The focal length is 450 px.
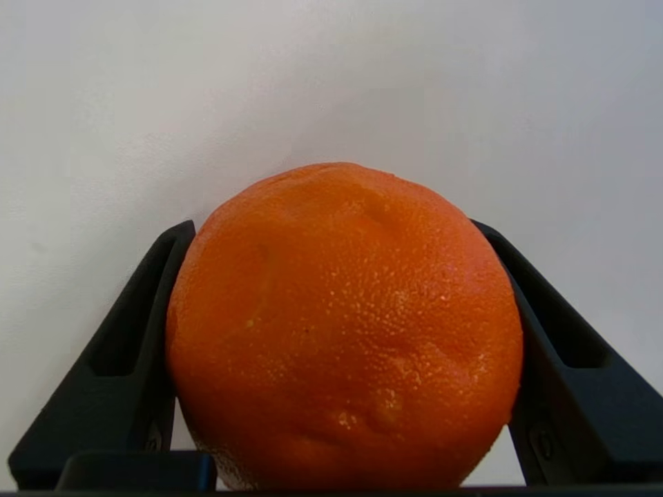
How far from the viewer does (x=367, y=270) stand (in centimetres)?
6.9

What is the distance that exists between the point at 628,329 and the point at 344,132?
0.522 ft

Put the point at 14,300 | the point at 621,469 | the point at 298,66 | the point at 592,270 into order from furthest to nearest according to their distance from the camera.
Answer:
the point at 592,270 > the point at 298,66 > the point at 14,300 > the point at 621,469

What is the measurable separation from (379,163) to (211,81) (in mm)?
62

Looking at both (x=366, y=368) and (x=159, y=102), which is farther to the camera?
(x=159, y=102)

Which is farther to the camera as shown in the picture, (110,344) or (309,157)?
(309,157)

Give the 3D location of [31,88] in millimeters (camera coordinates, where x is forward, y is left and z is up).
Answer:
(118, 84, 45)

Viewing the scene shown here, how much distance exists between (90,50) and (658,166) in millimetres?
224

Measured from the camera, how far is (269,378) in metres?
0.065

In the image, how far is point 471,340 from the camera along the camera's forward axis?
71 mm

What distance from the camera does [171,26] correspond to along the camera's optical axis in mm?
129

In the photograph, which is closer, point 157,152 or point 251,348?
point 251,348

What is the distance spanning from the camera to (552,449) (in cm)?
7.7

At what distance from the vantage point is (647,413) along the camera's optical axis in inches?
2.79

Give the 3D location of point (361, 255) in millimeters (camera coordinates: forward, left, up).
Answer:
(70, -4, -1)

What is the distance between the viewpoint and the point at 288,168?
14.6 cm

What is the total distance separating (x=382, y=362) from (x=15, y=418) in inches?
4.91

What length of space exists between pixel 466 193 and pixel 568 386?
10.6cm

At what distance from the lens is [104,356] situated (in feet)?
0.254

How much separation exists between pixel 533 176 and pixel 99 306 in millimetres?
164

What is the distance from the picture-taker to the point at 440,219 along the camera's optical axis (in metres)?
0.079

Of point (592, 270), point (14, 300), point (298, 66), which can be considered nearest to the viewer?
point (14, 300)

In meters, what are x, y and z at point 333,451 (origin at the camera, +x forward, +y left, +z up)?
(0.065, 0.000, -0.030)
